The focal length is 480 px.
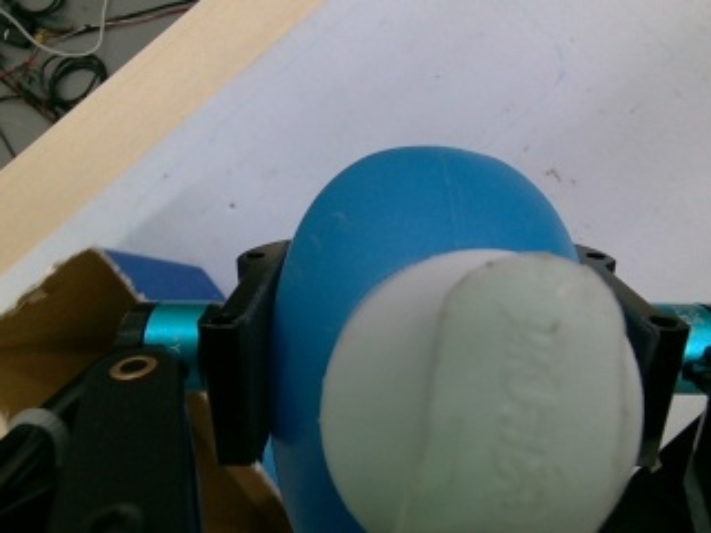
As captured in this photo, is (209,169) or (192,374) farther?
(209,169)

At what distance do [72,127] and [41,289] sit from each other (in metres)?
0.256

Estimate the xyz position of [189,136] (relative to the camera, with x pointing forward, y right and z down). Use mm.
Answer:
(452, -152, -120)

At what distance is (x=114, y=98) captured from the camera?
0.468 m

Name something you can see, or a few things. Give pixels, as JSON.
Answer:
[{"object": "white cap", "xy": [478, 389]}]

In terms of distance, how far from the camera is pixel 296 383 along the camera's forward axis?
8.4 cm

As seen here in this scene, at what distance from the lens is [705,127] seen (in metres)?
0.414

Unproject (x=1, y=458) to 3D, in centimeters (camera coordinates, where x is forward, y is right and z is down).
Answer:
(6.6, -4.7, 2.5)

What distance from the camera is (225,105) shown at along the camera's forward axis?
1.478 feet

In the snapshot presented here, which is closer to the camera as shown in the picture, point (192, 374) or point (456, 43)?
point (192, 374)

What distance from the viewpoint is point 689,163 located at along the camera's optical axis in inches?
16.26

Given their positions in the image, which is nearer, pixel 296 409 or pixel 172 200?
pixel 296 409

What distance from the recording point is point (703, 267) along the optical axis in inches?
16.06

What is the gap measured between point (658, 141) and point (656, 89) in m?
0.047

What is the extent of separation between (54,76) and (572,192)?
1.315 metres

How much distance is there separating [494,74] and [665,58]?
15.5cm

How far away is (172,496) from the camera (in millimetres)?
52

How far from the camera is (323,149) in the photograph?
44.1 cm
